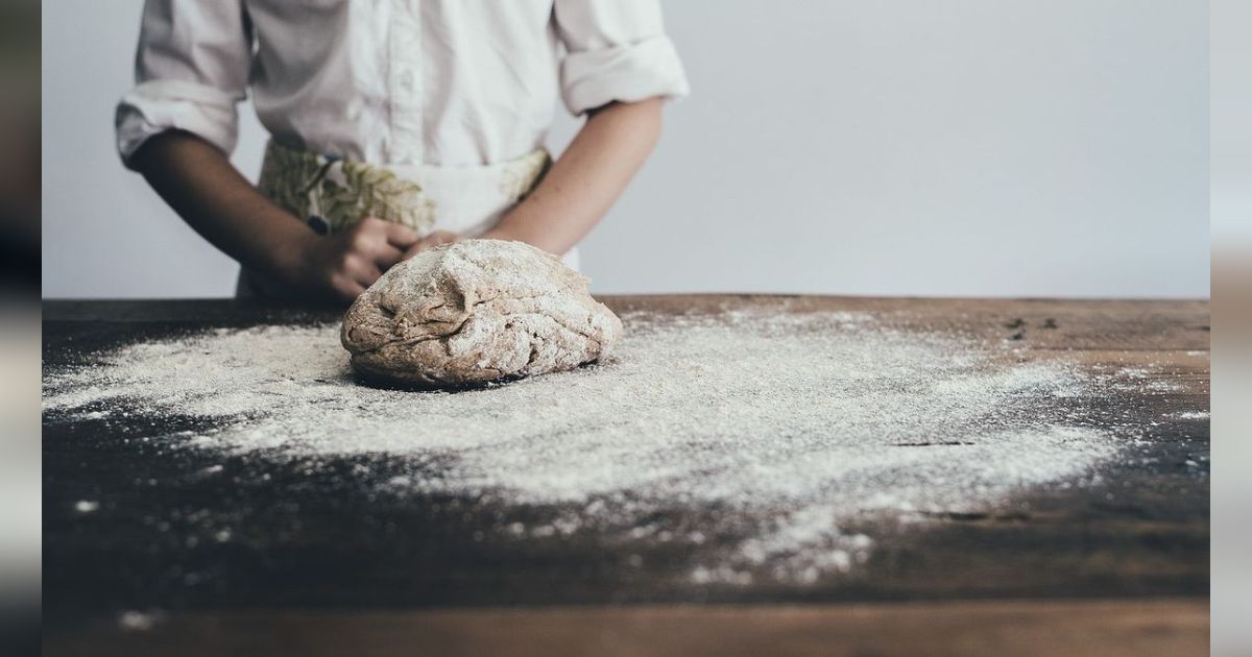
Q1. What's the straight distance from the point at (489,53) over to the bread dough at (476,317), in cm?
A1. 60.9 cm

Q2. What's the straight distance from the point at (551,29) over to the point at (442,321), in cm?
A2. 70.0 cm

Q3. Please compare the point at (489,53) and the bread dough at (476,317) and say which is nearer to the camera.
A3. the bread dough at (476,317)

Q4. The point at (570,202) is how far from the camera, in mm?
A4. 1775 mm

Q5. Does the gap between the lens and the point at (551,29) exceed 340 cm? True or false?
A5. false

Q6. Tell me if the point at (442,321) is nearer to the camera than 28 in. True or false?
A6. false

